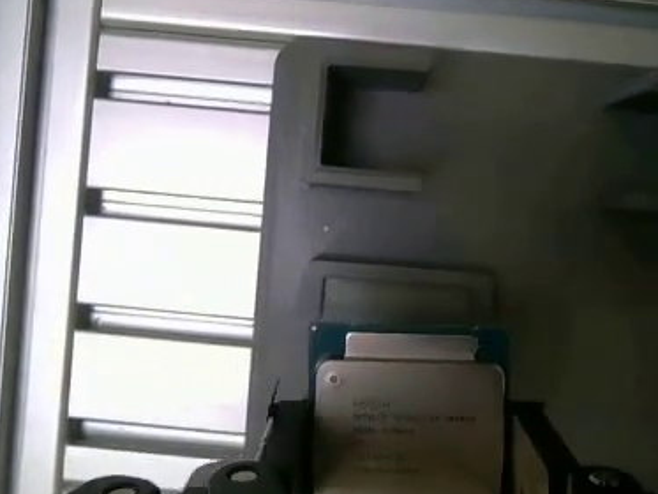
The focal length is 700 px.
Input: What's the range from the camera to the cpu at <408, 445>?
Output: Close to 6.2 inches.
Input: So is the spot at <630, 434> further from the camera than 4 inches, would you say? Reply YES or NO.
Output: YES
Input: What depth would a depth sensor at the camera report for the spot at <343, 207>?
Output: About 9.0 inches.
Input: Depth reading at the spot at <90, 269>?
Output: 9.5 inches from the camera.
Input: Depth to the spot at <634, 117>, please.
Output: Maybe 8.8 inches.
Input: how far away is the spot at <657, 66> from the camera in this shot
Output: It's about 8.9 inches away.
